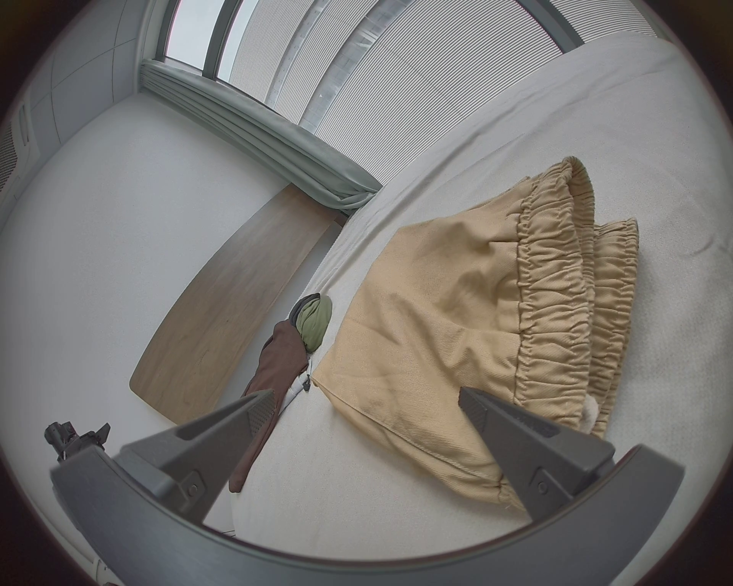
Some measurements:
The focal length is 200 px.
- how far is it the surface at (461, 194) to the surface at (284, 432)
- Around 47.2 centimetres
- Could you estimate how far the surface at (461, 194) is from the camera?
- Around 26.0 centimetres
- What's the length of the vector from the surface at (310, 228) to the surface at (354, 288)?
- Around 88.2 centimetres
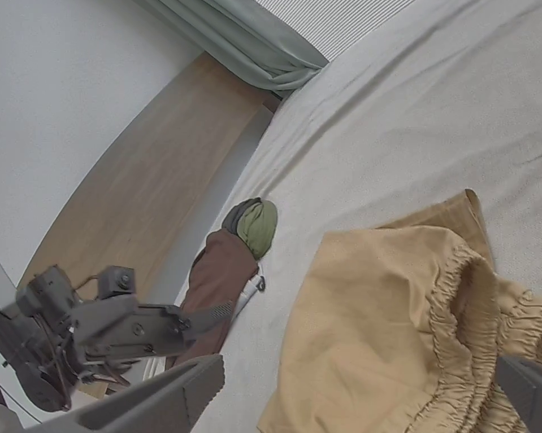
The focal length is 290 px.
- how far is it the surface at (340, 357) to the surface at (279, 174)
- Around 56.0 centimetres
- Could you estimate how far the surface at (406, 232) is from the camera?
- Around 23.5 centimetres
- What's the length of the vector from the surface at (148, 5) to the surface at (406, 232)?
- Around 161.6 centimetres
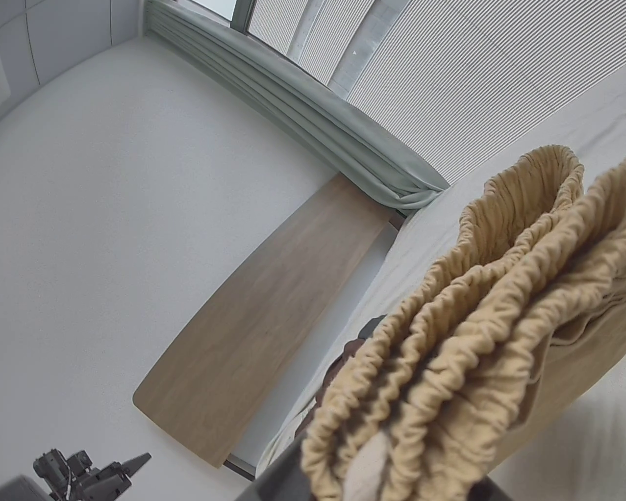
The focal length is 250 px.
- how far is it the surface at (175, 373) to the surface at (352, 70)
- Around 153.7 centimetres
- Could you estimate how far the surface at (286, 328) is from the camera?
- Around 98.4 centimetres
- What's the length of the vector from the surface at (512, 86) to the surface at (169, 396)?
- Around 178.4 centimetres
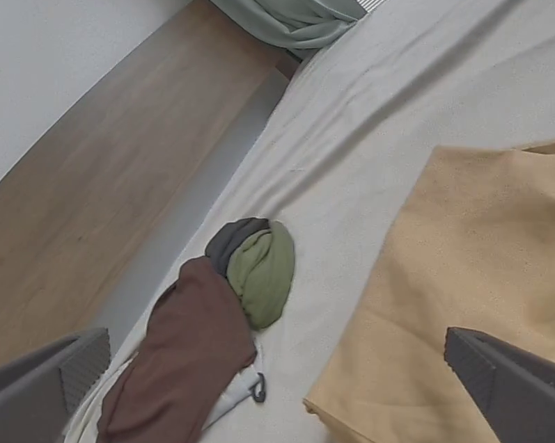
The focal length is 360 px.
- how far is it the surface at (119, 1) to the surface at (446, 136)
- Around 116.8 centimetres
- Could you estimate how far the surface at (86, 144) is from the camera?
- Around 89.1 centimetres
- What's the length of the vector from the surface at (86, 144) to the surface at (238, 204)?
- Around 47.0 centimetres
